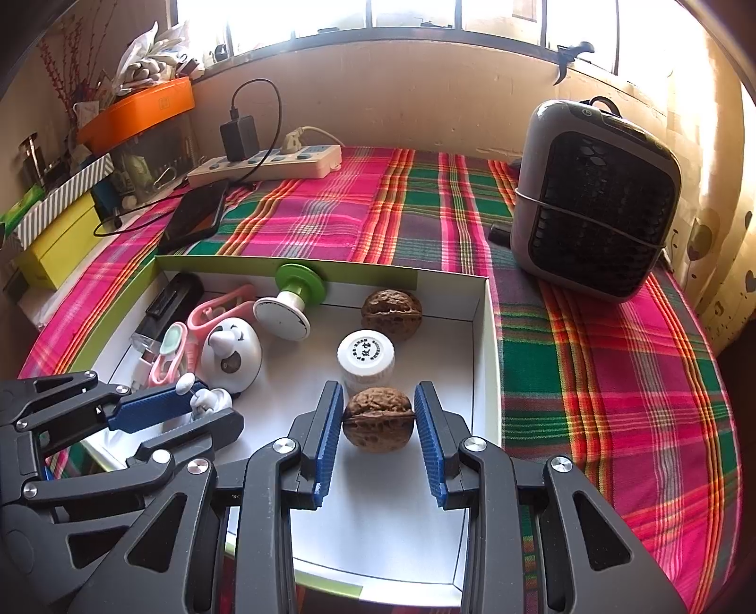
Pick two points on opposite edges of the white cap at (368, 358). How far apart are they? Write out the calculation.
Actual size ≈ 2.5 cm
Opposite edges: (340, 366), (394, 352)
Size in the image = √((394 − 340)² + (366 − 352)²) = 56 px
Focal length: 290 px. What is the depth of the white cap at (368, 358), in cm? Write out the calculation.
Distance from the camera = focal length × actual size ÷ size in the image = 290 × 2.5 ÷ 56 = 12.9 cm
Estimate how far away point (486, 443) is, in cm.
7.8
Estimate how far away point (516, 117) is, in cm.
34.0
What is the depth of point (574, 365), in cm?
14.2
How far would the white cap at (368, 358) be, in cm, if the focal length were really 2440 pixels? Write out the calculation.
Distance from the camera = focal length × actual size ÷ size in the image = 2440 × 2.5 ÷ 56 = 108.9 cm
